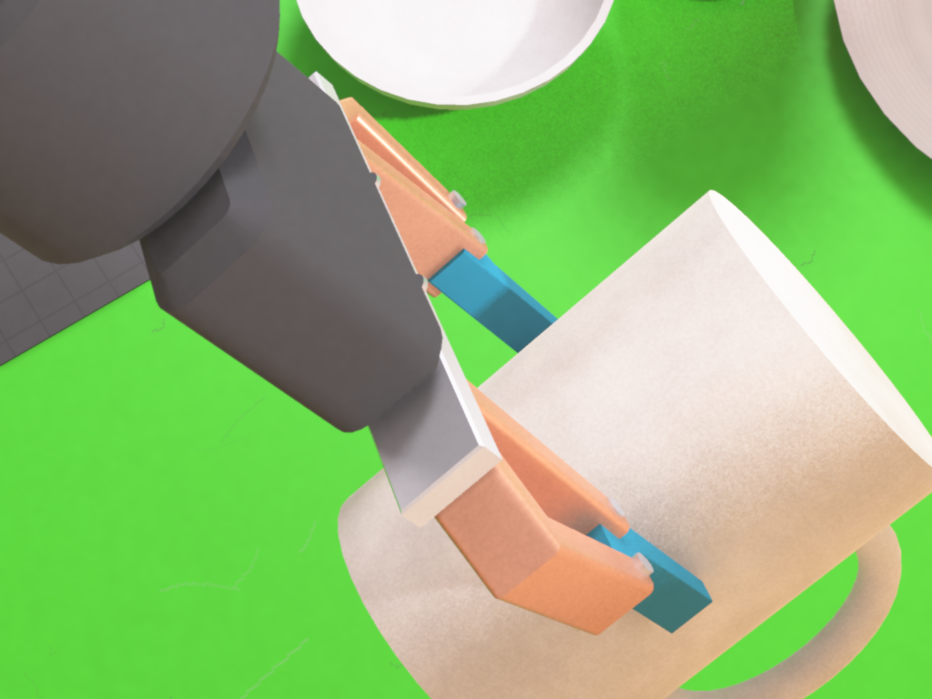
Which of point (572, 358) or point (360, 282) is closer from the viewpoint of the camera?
point (360, 282)

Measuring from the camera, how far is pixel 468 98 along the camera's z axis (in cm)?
61.7

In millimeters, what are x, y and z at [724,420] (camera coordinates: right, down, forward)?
(51, 14, 371)

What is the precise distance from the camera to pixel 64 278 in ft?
2.06

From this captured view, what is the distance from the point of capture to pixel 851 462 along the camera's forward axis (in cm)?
37.2

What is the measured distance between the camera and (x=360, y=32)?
65.5 cm

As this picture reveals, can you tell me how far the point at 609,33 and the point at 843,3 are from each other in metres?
0.08

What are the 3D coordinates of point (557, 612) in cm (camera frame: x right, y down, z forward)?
(1.6, 4.6, 32.9)

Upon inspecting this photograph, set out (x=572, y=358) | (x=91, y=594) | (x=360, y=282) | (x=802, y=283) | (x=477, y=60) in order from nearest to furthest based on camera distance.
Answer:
(x=360, y=282) < (x=572, y=358) < (x=802, y=283) < (x=91, y=594) < (x=477, y=60)

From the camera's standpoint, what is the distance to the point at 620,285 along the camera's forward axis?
0.40 meters

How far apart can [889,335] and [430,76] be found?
17.9cm

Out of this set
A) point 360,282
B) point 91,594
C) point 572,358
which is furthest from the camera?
point 91,594

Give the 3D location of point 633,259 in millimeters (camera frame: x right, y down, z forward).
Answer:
(36, -19, 403)

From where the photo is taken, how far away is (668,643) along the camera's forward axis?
390mm

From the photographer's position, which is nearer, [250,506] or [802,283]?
[802,283]

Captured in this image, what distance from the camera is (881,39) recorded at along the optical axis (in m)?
0.65

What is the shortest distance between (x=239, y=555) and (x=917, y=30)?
0.967ft

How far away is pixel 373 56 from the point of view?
2.133 feet

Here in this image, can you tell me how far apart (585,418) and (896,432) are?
0.203 ft

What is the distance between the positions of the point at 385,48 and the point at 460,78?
2.9 cm

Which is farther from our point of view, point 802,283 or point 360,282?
point 802,283

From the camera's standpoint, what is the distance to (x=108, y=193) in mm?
293

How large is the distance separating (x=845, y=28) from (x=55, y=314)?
285 millimetres
